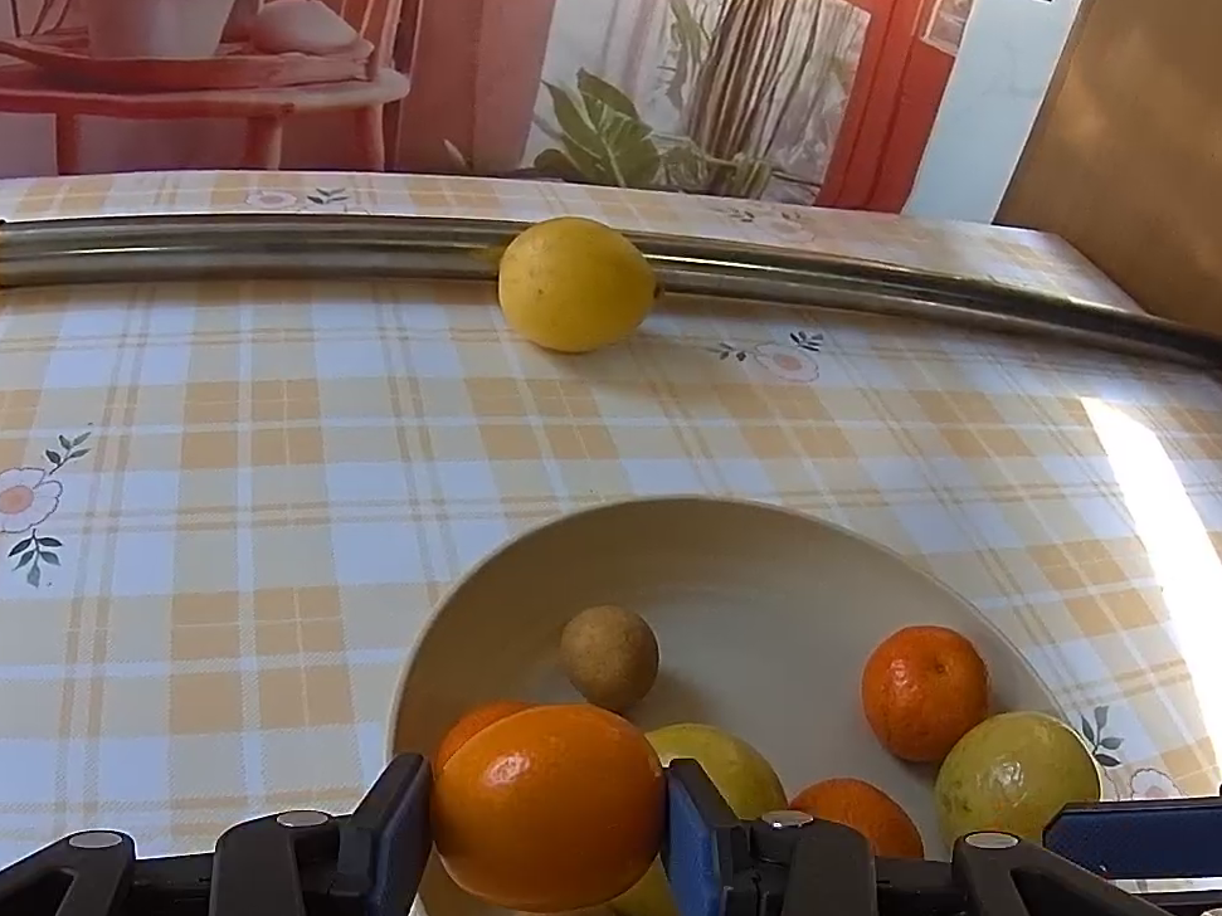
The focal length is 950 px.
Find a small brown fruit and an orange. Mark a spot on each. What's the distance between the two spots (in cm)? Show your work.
Small brown fruit: at (609, 654), depth ≈ 23.7 cm
Orange: at (546, 807), depth ≈ 12.8 cm
Offset across the image ≈ 1.9 cm
Depth offset = 23.7 - 12.8 = 10.9 cm
Total distance = √(offset across the image² + depth offset²) = √(1.9² + 10.9²) = 11.1 cm
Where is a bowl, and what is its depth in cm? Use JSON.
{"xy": [763, 603], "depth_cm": 28.5}
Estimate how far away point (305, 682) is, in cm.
24.5
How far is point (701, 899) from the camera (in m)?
0.11
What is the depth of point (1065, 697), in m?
0.29
